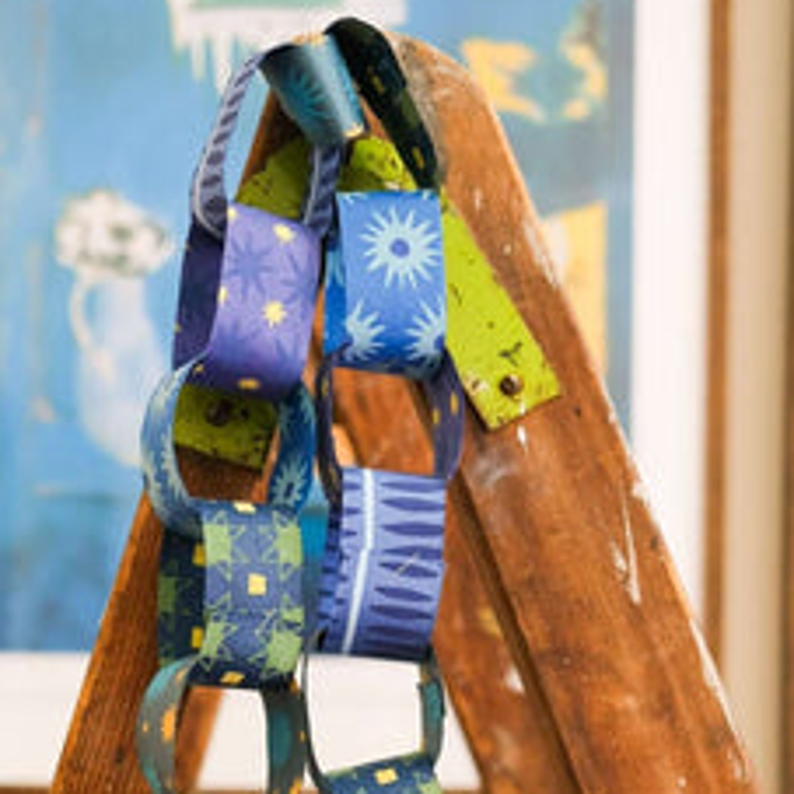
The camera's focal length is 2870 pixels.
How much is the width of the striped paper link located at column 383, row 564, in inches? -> Around 1.6 in
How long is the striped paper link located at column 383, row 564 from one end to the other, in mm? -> Around 63 mm
